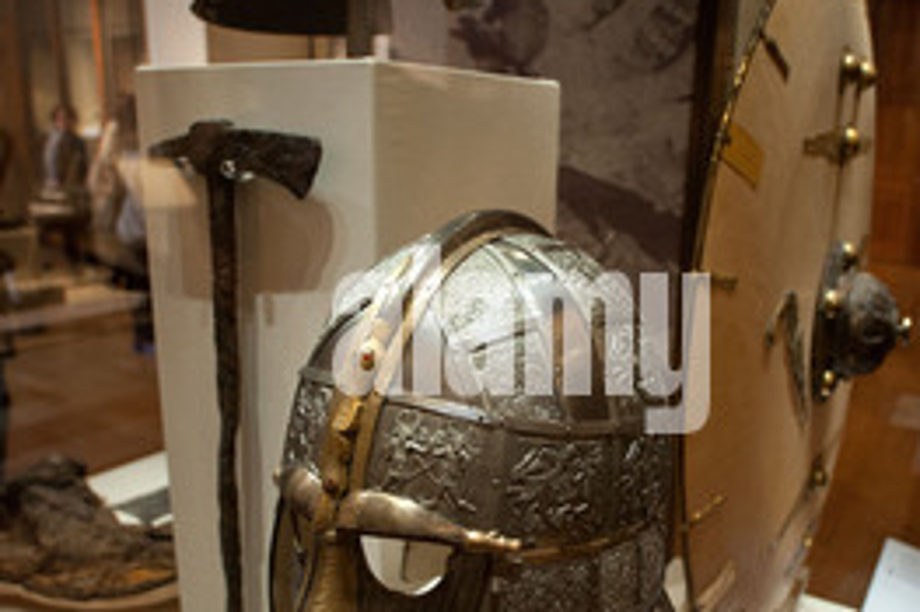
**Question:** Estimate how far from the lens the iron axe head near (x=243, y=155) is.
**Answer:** 86.2 cm.

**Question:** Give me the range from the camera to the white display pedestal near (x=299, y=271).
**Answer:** 91.2 cm.

